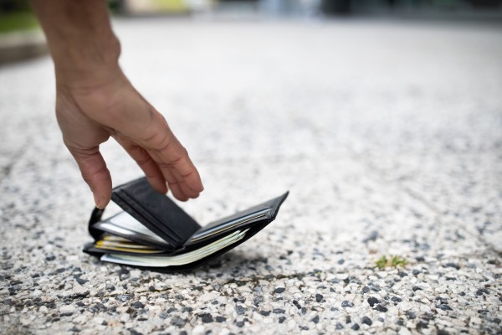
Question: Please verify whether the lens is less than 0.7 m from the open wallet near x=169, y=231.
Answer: yes

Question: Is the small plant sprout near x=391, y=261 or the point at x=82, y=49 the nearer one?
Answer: point at x=82, y=49

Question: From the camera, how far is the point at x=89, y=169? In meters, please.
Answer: 0.522

